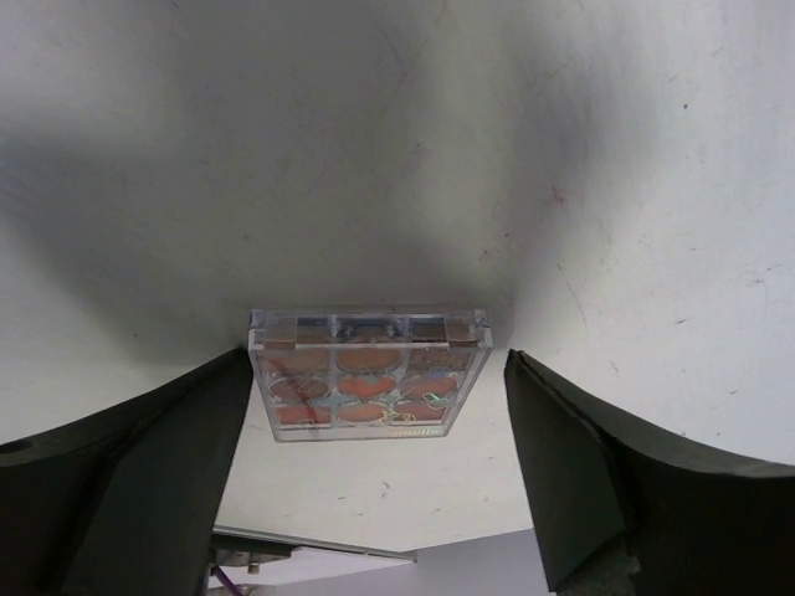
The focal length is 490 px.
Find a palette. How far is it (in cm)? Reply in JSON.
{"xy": [340, 375], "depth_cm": 14.4}
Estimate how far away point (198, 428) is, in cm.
11.1
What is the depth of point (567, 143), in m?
0.09
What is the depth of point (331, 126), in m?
0.08
